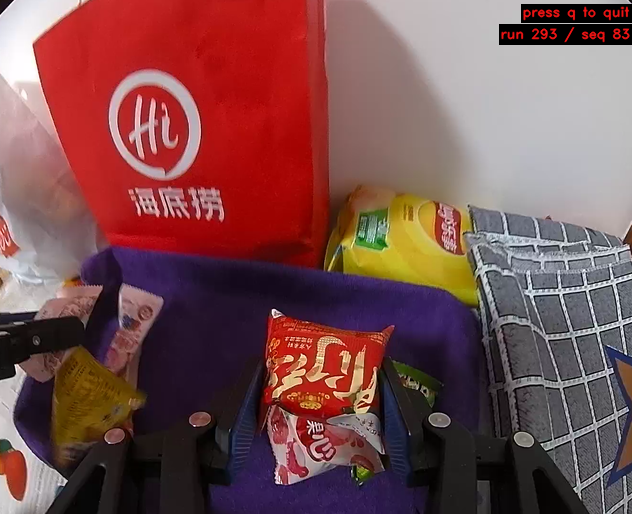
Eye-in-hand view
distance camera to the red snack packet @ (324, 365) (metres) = 0.09
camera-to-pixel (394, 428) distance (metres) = 0.07
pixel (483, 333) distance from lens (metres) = 0.20
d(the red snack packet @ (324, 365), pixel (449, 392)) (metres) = 0.12
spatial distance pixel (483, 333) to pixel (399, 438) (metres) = 0.18
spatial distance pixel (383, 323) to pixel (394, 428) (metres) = 0.14
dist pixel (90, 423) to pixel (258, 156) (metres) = 0.19
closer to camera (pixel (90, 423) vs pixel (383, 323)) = pixel (90, 423)
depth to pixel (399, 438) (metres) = 0.07
